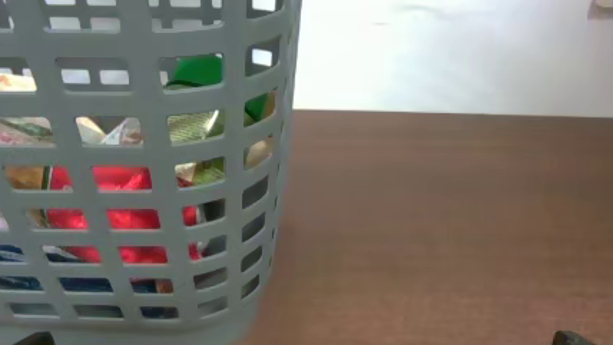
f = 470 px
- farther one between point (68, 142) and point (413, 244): point (413, 244)
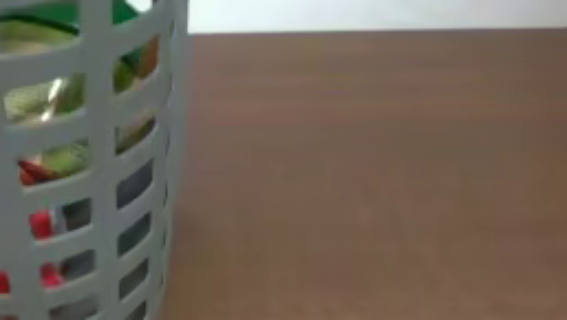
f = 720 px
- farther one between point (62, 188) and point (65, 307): point (65, 307)
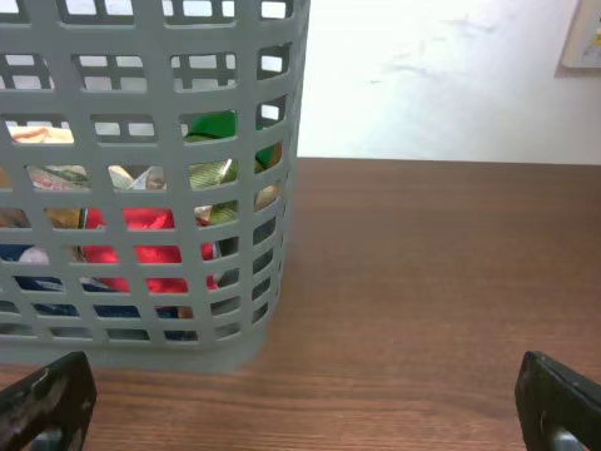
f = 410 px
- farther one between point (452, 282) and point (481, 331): point (452, 282)
